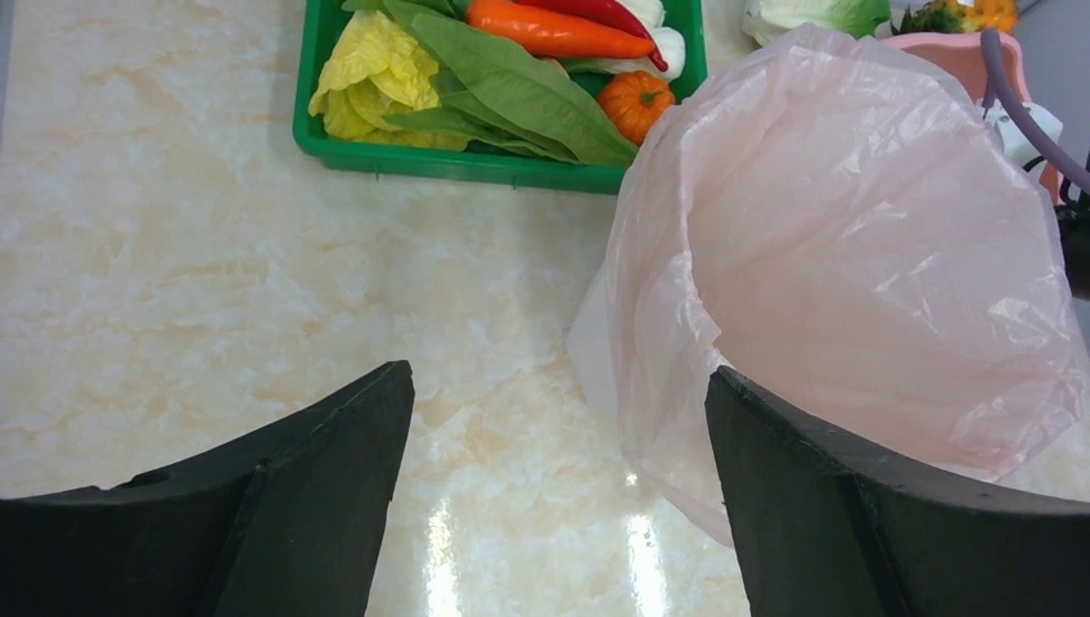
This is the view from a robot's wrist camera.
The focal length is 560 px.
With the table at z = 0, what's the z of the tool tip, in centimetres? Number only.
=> 33.9
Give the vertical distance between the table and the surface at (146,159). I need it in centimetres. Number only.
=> 0.0
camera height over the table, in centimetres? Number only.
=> 48.5
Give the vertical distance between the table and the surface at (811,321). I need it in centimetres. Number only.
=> 18.9
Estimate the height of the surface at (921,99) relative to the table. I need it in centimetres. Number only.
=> 28.2
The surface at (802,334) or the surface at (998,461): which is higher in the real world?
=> surface at (998,461)
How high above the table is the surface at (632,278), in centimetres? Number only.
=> 25.7
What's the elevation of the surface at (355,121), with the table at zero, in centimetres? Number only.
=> 3.4
